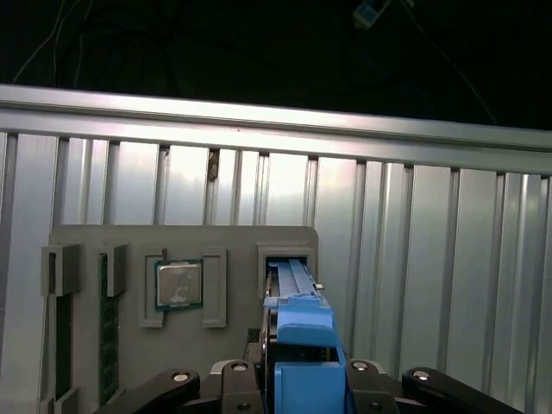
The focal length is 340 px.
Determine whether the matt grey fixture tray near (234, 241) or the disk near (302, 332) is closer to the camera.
disk
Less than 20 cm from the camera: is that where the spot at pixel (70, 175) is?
No
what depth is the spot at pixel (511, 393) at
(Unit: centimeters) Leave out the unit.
28.5
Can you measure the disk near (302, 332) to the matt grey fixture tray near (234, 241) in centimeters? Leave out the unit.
16.1
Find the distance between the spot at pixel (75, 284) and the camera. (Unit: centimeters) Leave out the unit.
25.3
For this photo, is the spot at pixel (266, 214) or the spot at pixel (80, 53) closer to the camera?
spot at pixel (266, 214)
